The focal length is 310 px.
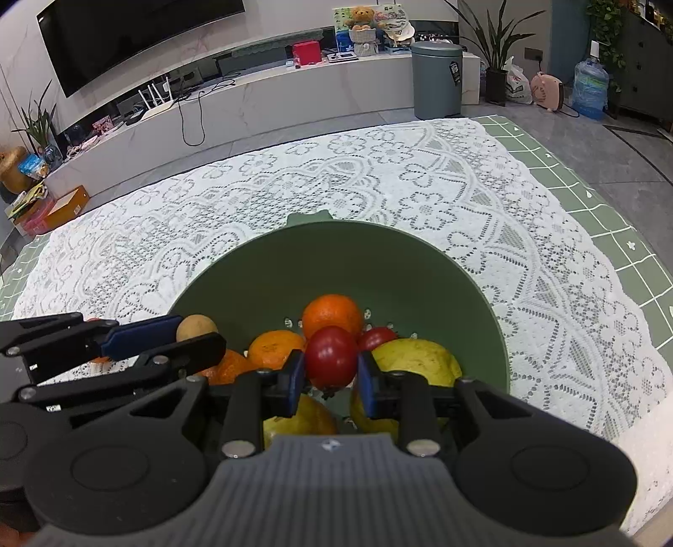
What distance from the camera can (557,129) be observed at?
4.120ft

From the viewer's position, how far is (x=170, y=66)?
1.319m

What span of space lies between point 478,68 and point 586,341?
5.749ft

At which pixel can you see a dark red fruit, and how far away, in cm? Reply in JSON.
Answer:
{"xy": [330, 357], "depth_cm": 13.6}

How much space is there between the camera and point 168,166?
1.540 m

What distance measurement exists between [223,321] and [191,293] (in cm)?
3.3

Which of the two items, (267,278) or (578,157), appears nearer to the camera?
(267,278)

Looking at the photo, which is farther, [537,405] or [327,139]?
[327,139]

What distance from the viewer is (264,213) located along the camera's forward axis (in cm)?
37.0

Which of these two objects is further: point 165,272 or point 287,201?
point 287,201

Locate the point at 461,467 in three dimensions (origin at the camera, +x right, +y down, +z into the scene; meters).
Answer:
(0.025, 0.035, 0.049)

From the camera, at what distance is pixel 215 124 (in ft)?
4.745

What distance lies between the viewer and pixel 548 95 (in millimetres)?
1357

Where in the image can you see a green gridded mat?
[609, 210]

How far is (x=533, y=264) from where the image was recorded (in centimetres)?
25.9

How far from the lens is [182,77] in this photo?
1387mm

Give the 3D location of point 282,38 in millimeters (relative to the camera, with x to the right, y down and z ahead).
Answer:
(-275, -1388, 1378)

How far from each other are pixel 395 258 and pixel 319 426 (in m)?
0.115

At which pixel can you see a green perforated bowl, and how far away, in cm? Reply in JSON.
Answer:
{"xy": [336, 261], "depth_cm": 22.5}

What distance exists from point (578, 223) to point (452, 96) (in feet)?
4.266
